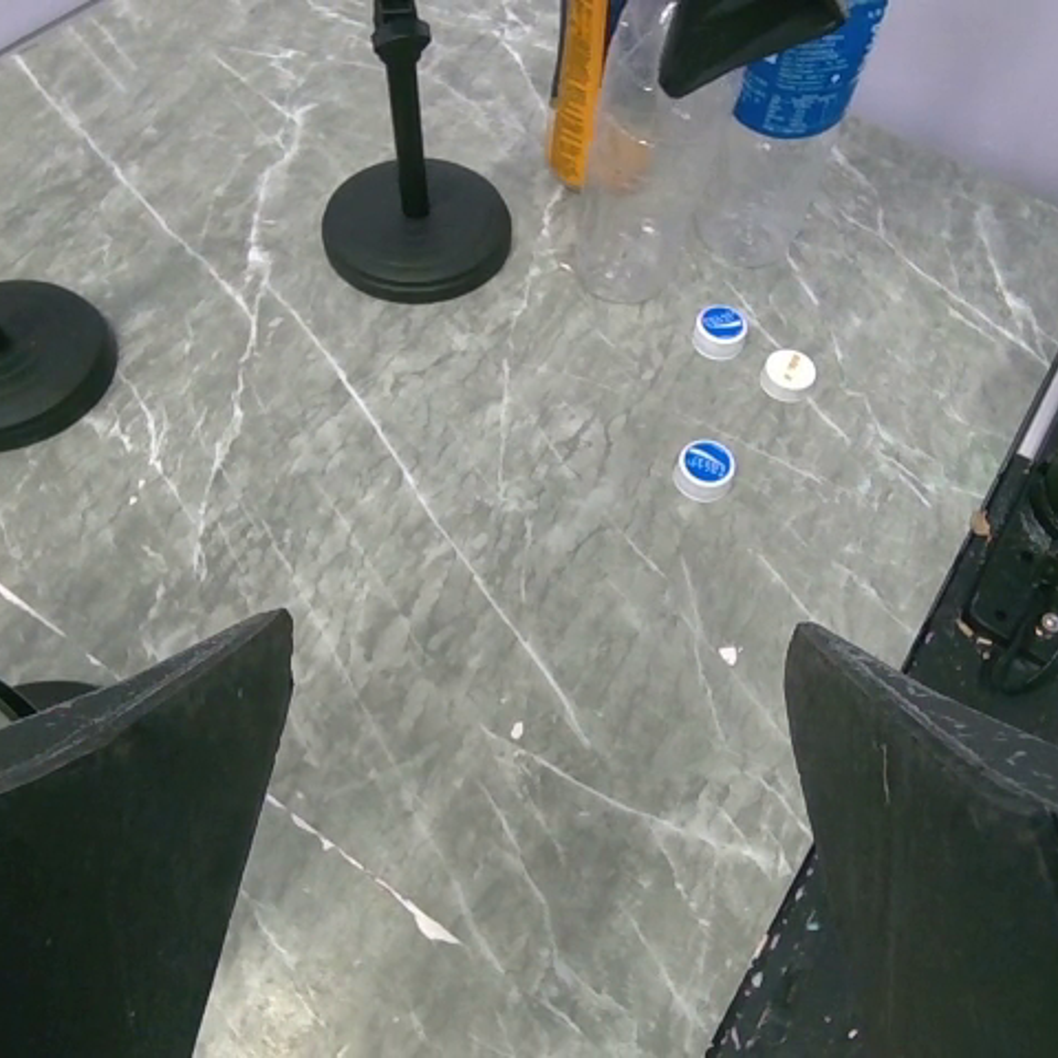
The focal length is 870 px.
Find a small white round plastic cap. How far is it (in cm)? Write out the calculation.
Position in the image: (704, 472)
Edge pixels: (677, 461), (733, 480)
Apparent size = sqrt((733 - 677)**2 + (480 - 461)**2) = 59 px
Real size ~ 3.1 cm
Distance = focal length * real size / apparent size = 870 * 3.1 / 59 = 45.7 cm
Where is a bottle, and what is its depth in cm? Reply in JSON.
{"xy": [779, 137], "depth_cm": 46.1}
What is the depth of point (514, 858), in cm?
36.1
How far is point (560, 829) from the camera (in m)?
0.368
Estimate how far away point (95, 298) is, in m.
0.495
